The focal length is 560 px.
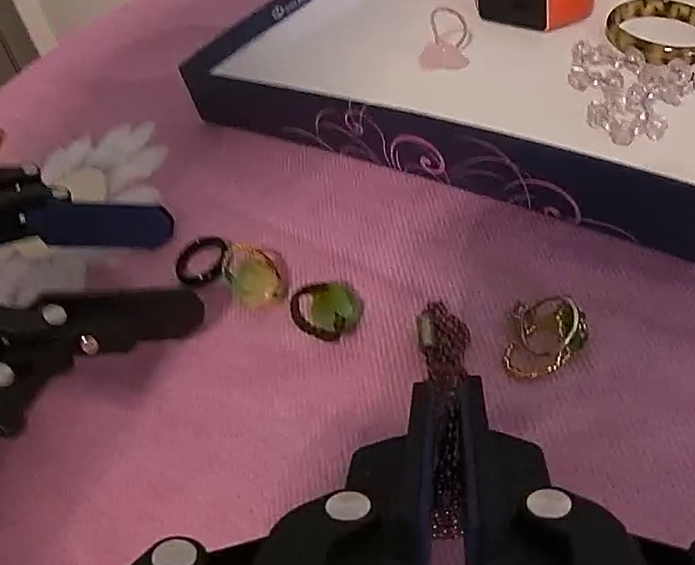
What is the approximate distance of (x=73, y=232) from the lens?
19.8cm

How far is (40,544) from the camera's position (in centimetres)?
14.9

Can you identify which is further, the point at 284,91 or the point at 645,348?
the point at 284,91

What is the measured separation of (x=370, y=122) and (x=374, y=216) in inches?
1.35

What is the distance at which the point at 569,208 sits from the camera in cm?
16.6

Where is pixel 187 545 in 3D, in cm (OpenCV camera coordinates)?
(-2.5, 3.8, 7.3)

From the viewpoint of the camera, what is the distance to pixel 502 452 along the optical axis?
94 millimetres

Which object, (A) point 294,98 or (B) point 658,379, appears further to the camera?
(A) point 294,98

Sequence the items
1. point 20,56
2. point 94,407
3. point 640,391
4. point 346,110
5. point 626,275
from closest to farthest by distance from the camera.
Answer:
1. point 640,391
2. point 626,275
3. point 94,407
4. point 346,110
5. point 20,56

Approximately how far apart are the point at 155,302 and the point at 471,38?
0.200 metres

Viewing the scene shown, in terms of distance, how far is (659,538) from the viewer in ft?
0.344

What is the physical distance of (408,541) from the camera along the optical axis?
2.98 inches

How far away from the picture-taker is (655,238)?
0.494 feet

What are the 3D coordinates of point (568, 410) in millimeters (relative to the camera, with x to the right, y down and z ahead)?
(57, 34, 133)

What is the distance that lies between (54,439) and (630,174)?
8.17 inches

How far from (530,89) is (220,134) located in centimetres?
14.8

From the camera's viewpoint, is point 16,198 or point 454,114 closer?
point 16,198

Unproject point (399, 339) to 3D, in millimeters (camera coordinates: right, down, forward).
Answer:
(15, 17, 163)

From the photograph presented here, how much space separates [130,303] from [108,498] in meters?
0.062

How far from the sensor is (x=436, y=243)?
0.182 m

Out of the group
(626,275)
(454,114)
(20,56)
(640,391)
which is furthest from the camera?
(20,56)

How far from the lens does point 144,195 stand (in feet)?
0.809

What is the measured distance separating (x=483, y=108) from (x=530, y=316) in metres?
0.107
